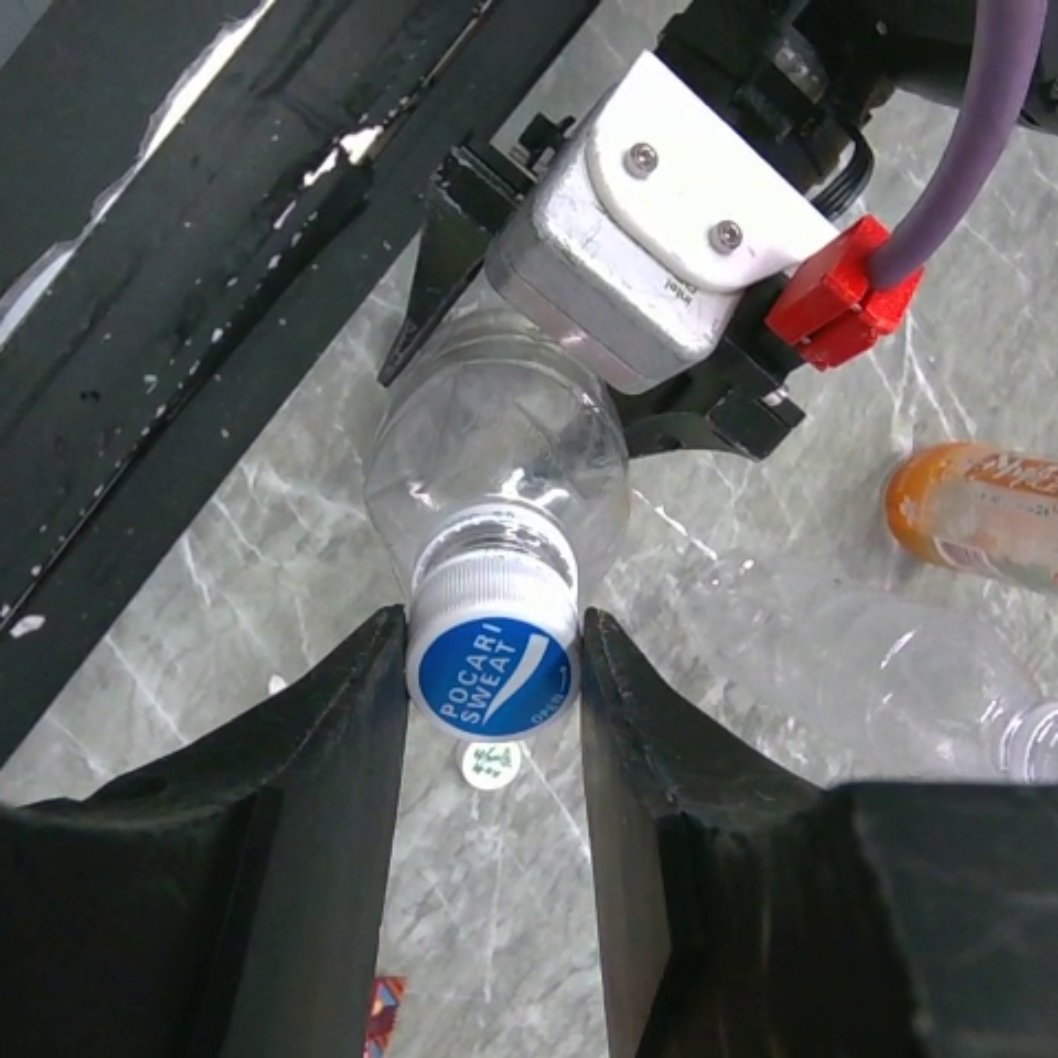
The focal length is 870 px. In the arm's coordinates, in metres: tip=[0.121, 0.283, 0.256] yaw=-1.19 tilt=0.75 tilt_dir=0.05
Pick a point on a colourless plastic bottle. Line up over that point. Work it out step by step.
Colourless plastic bottle: at (915, 684)
Where the gripper would land: (492, 631)
Offset right in the image ≈ 0.171 m
Offset up in the image ≈ -0.061 m
Image right, in the arm's axes = (cos(yaw), sin(yaw)) = (cos(-1.19), sin(-1.19)) = (0.372, -0.928)
Image up, in the arm's axes = (-sin(yaw), cos(yaw)) = (0.928, 0.372)
Move = offset right × image right + offset up × image up = 0.171 × (0.372, -0.928) + (-0.061) × (0.928, 0.372) = (0.007, -0.181) m
Goal = tip + move = (0.121, 0.283) + (0.007, -0.181) = (0.128, 0.102) m
Distance to move = √(0.007² + (-0.181)²) = 0.181 m
Lined up already (within 0.02 m)? 0.181 ≥ 0.02, so no
